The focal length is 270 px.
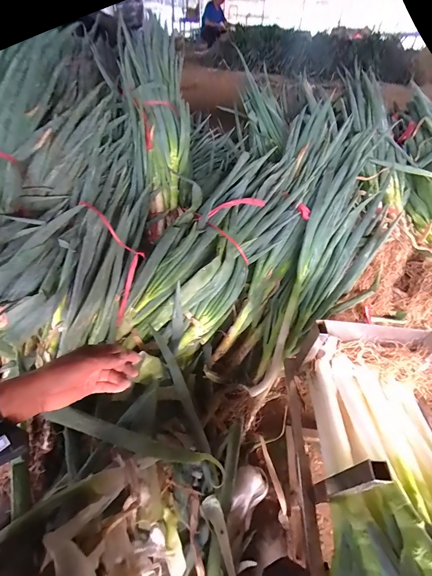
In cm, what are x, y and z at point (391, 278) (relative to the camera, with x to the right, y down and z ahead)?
(58.2, -3.2, 90.9)

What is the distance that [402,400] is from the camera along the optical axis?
2.079 ft

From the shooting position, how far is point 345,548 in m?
0.415

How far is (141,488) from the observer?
0.541 m

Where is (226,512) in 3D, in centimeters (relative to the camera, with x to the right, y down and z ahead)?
(2.1, 47.2, 57.8)

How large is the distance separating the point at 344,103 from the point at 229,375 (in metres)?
1.186

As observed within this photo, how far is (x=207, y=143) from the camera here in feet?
3.527

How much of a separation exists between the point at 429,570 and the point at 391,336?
40.2cm

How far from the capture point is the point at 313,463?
727 mm

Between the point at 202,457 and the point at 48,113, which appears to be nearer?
the point at 202,457

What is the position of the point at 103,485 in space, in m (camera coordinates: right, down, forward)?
(-0.213, 0.374, 0.520)

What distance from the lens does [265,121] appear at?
3.400 ft

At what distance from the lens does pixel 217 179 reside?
93.2 cm

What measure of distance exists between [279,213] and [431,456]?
654 millimetres

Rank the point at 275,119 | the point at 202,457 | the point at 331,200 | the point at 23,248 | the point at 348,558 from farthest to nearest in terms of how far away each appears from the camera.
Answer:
the point at 275,119 → the point at 331,200 → the point at 23,248 → the point at 202,457 → the point at 348,558

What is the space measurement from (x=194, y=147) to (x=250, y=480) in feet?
3.637

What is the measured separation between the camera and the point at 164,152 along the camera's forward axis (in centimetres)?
93.2

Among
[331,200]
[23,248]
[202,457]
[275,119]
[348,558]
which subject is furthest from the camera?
[275,119]

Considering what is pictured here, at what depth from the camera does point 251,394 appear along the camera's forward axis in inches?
30.06

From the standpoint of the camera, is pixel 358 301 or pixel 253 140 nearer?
pixel 358 301

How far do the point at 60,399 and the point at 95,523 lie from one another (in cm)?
27.8

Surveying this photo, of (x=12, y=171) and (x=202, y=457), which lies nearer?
(x=202, y=457)

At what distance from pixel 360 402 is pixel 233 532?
400 mm
